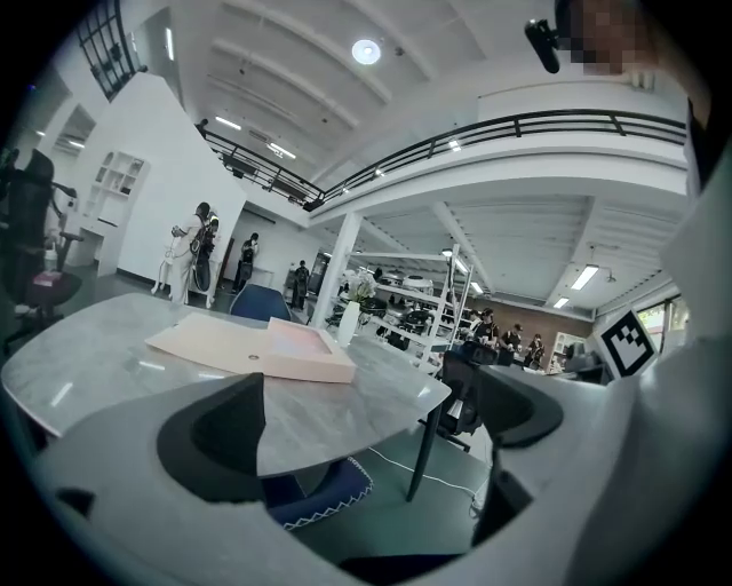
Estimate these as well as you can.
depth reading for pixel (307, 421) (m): 0.26
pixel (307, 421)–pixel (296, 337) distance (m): 0.40
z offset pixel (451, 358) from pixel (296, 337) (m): 0.69
